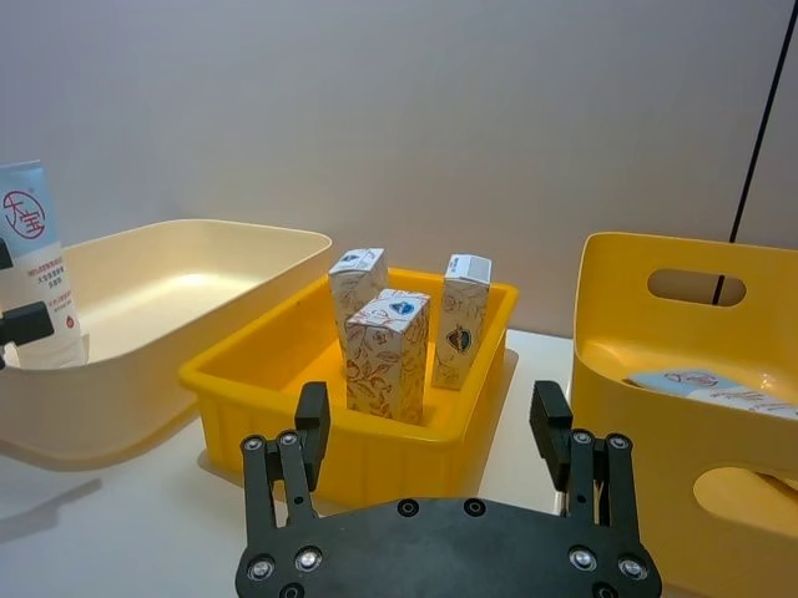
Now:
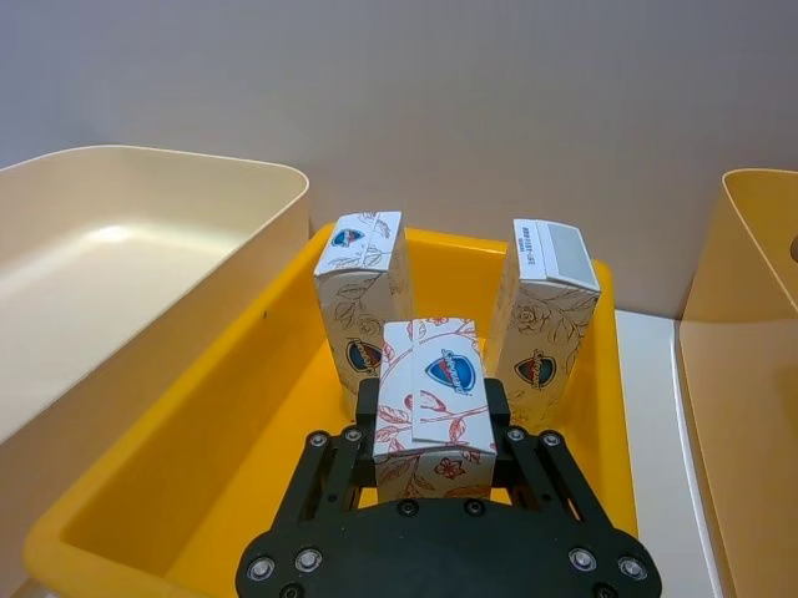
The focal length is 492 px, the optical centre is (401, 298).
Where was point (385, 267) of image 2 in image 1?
[369, 269]
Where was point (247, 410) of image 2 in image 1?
[282, 361]
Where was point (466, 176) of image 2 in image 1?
[436, 239]
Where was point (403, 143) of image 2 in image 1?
[395, 218]
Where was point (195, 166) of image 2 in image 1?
[254, 233]
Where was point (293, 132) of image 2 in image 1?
[323, 210]
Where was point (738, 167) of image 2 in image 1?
[600, 231]
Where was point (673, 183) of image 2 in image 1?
[568, 243]
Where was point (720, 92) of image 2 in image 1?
[586, 186]
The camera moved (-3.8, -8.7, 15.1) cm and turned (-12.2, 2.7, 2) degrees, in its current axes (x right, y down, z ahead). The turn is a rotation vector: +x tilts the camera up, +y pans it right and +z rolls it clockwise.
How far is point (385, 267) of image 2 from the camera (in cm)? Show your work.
Same point in image 1: (369, 269)
Lens distortion: small
With the camera's turn undone = (369, 269) rotated by (12.2, -2.7, -2) degrees = (341, 162)
Shift in y = 162 − 267 = -105 px
Pixels from centre = 162 − 298 = -136 px
Depth = (focal length × move down − pixels from centre × move ahead) ÷ shift = (492 × (-8.7) − (-136) × 15.1) ÷ (-105) = (-4280.4 − (-2053.6)) ÷ (-105) = -2226.8 ÷ (-105) = 21.2 cm
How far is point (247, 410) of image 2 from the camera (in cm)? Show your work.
Same point in image 1: (282, 361)
Lens distortion: small
With the camera's turn undone = (282, 361) rotated by (12.2, -2.7, -2) degrees = (258, 260)
Shift in y = 260 − 410 = -150 px
Pixels from centre = 260 − 298 = -38 px
Depth = (focal length × move down − pixels from centre × move ahead) ÷ shift = (492 × (-8.7) − (-38) × 15.1) ÷ (-150) = (-4280.4 − (-573.8)) ÷ (-150) = -3706.6 ÷ (-150) = 24.7 cm
